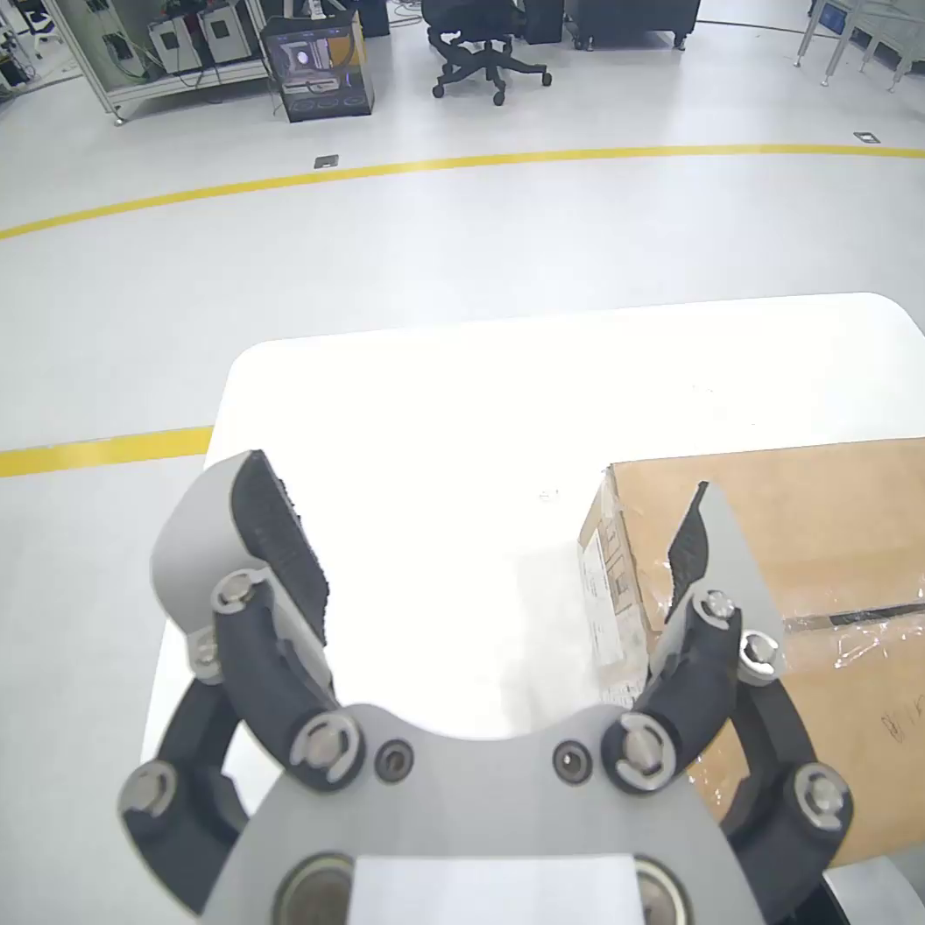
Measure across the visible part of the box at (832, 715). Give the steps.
True size: about 24.8 cm
Edge pixels: (810, 448), (845, 862)
Size in pixels = sqrt((845 - 810)^2 + (862 - 448)^2) = 415 px
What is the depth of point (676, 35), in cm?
255.9
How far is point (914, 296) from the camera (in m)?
1.49
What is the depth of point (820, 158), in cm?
195.0
